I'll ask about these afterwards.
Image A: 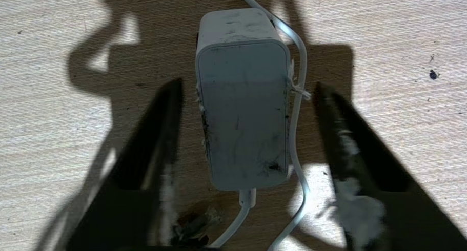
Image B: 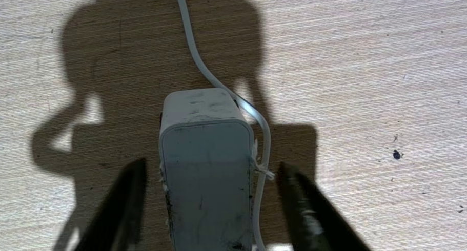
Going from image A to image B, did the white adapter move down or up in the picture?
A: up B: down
B
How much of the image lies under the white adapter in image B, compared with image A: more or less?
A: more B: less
B
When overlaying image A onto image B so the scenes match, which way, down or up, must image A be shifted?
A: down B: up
A
